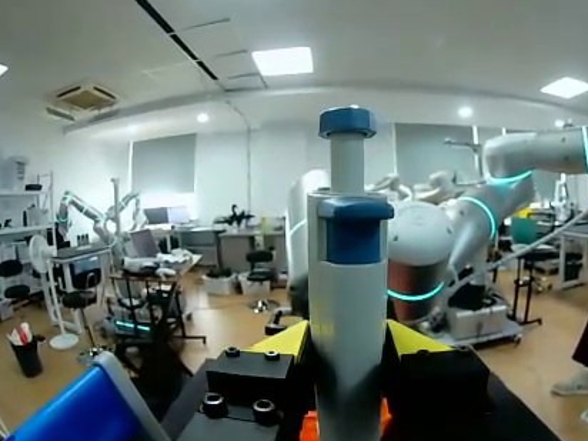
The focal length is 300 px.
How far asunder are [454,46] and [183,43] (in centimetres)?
260.1

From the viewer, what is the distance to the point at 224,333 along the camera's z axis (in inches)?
101.82

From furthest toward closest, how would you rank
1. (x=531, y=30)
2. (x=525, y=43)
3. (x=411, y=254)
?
(x=525, y=43) > (x=531, y=30) > (x=411, y=254)

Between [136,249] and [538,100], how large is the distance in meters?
5.398

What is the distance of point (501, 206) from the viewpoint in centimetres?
47.8

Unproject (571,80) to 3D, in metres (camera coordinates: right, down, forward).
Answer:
(3.380, -1.779, 2.270)

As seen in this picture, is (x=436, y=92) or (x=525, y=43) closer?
(x=525, y=43)

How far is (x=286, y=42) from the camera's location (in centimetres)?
249.4

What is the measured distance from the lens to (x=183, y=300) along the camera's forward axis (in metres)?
3.094

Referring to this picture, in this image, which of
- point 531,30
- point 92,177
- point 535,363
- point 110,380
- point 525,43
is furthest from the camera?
point 92,177

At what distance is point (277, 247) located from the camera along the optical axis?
4.152 metres

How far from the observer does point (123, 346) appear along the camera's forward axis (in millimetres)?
1213

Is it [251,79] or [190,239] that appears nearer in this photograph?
[251,79]

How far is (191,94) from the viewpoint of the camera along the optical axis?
145.84 inches

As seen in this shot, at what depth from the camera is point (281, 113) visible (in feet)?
14.981

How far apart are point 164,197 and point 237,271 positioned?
2.651 meters

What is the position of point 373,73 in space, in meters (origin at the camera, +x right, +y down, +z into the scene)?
(0.898, -1.768, 3.237)

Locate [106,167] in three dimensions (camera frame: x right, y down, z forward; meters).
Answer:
(-3.864, -1.004, 5.243)

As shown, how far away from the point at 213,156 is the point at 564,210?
612.8 cm

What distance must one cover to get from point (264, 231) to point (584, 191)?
6497 mm

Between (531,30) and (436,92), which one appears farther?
(436,92)

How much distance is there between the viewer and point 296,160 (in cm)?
528.1

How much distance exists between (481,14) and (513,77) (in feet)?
5.241
